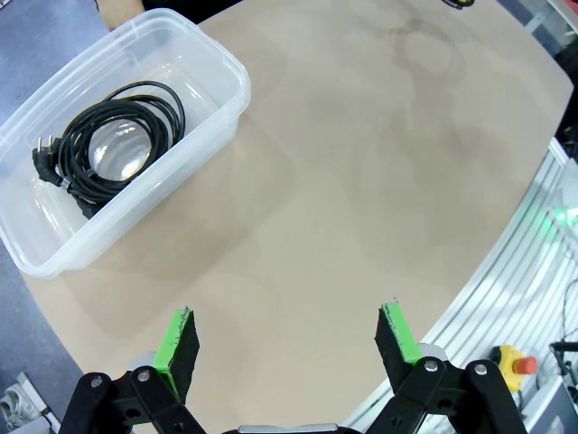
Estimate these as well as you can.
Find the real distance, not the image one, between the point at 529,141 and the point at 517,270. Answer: About 0.285 metres, straight-line.
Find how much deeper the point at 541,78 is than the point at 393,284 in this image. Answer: 0.145 metres.
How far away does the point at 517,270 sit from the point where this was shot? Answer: Around 0.600 metres.
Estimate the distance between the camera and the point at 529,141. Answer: Close to 0.504 metres.
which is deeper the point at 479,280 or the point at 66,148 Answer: The point at 479,280, I'd say.
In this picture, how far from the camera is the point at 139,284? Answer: That's 0.380 metres.
